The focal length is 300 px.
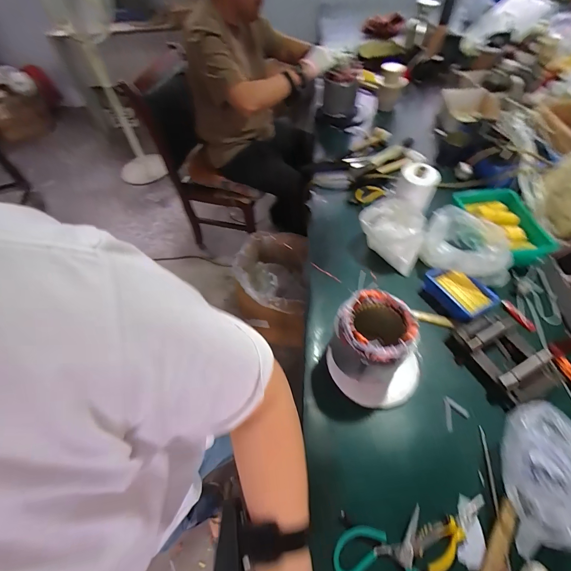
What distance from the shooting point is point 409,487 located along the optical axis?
617 millimetres

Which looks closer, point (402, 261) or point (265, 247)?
point (402, 261)

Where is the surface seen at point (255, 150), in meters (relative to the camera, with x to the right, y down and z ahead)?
(-0.143, -0.632, 1.453)

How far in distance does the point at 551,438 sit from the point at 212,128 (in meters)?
1.524

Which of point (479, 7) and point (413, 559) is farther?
point (479, 7)

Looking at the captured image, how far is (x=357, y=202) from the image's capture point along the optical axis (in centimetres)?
104.7

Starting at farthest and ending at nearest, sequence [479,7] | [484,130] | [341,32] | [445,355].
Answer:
[341,32] → [479,7] → [484,130] → [445,355]

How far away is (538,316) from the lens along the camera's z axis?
0.792 m

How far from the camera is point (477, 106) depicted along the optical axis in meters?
1.272

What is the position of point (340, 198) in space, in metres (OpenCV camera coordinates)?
(0.190, -0.302, 1.073)

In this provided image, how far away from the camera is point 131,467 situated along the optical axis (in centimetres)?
18.2

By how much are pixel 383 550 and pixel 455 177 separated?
43.09 inches

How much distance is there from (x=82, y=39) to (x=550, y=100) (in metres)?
2.563

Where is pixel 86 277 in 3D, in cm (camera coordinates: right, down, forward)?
(-9.0, -0.4, 13.5)

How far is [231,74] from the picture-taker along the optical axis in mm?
1110

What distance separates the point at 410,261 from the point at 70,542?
86.2 cm

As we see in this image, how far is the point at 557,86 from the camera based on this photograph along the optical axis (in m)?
1.141

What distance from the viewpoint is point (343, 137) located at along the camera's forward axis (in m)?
1.320

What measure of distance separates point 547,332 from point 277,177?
3.980 feet

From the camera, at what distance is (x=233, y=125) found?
53.83 inches

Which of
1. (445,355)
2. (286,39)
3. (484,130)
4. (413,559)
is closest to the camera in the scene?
(413,559)

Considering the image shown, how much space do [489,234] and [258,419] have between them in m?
0.802
